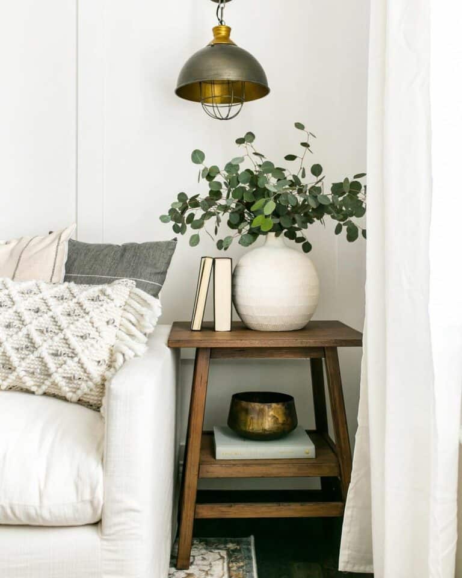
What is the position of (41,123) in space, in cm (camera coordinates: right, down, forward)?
(-71, -62, 212)

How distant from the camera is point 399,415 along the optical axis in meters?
1.12

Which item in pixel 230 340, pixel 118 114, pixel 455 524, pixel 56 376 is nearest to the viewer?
pixel 455 524

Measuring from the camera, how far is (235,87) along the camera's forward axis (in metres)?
1.99

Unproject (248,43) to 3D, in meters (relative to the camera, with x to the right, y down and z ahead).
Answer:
(0.07, -0.92, 2.11)

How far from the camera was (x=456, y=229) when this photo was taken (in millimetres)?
1025

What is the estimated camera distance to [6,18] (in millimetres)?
2113

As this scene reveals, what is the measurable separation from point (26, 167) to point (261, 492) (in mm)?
1502

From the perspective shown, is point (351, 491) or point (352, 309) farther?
point (352, 309)

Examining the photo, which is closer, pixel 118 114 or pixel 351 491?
pixel 351 491

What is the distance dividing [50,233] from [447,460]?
4.72 feet

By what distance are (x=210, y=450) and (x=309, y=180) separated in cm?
104

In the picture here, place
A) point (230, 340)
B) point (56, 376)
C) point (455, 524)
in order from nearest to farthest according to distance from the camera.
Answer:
1. point (455, 524)
2. point (56, 376)
3. point (230, 340)

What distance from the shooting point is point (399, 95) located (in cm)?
111

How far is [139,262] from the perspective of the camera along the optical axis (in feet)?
5.68

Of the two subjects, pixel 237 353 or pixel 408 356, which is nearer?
pixel 408 356

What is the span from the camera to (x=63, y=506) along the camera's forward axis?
3.59 feet

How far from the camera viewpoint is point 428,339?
1049 mm

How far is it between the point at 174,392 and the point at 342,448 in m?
0.52

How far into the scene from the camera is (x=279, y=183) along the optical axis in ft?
5.35

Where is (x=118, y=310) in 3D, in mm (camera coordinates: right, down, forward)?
(-282, 54, 1417)

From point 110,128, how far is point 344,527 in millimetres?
1573

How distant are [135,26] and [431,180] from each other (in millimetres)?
1516
